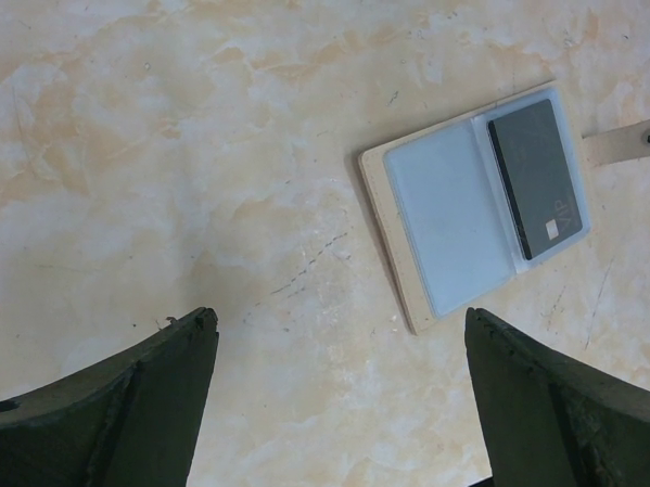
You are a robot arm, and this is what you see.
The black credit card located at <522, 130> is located 7 inches from the end effector's fingertips.
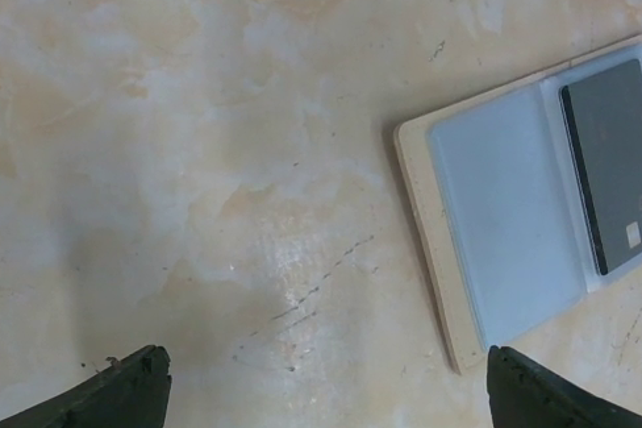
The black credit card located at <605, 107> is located 7 inches from the end effector's fingertips.
